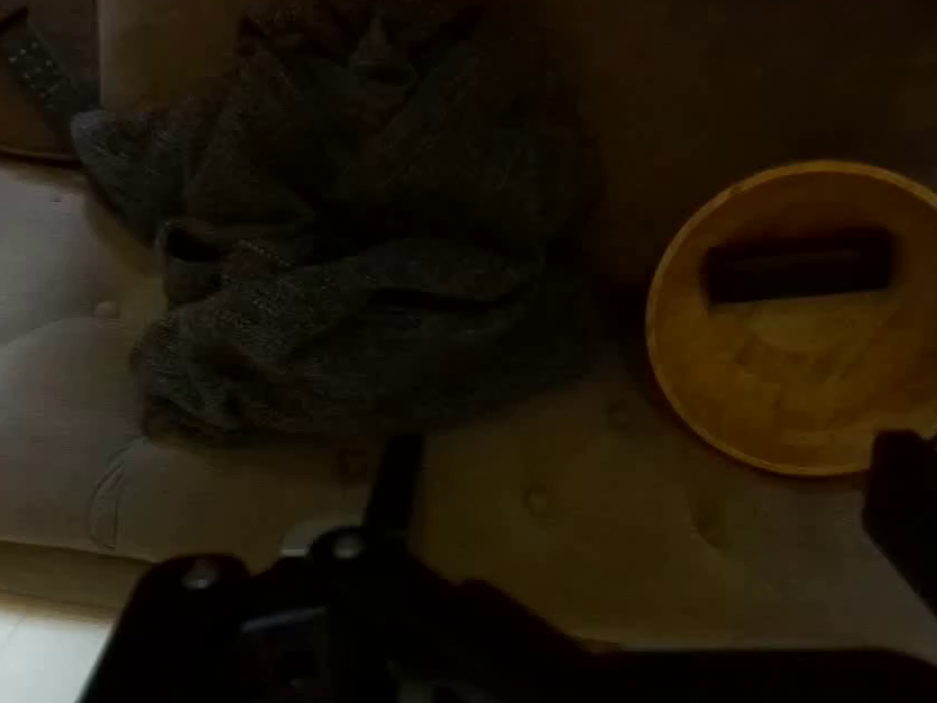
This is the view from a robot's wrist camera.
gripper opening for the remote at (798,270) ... 0.055 m
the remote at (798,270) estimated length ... 0.168 m
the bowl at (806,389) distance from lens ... 0.809 m
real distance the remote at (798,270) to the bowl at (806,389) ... 0.128 m
